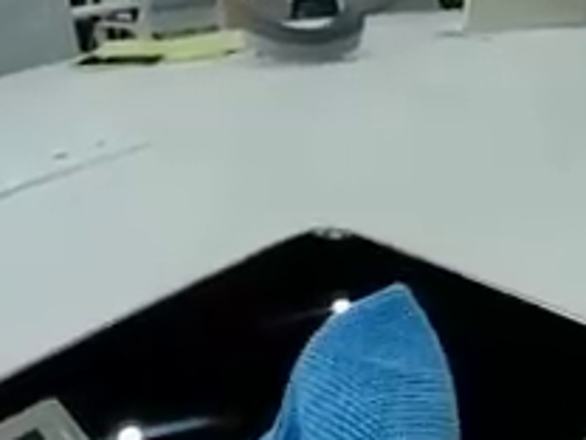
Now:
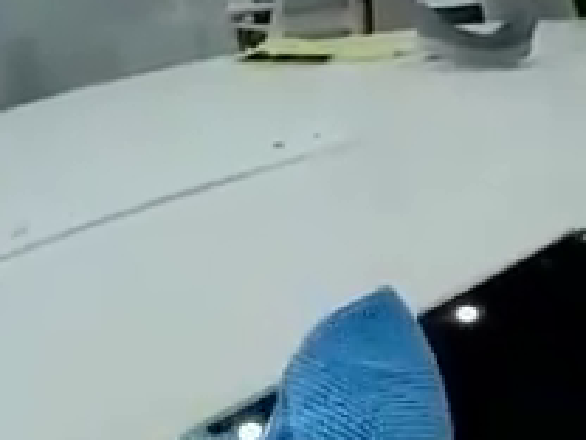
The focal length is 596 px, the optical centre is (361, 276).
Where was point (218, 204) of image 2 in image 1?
out of view
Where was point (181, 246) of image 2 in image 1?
out of view
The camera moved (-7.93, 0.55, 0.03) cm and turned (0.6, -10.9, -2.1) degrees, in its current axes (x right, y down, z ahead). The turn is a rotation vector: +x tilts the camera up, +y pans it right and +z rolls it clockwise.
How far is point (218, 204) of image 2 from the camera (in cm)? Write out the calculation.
Match in image 1: out of view, so can't triangulate
Estimated depth ≈ 34.3 cm
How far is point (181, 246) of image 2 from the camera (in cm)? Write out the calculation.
Match in image 1: out of view, so can't triangulate
Estimated depth ≈ 29.5 cm
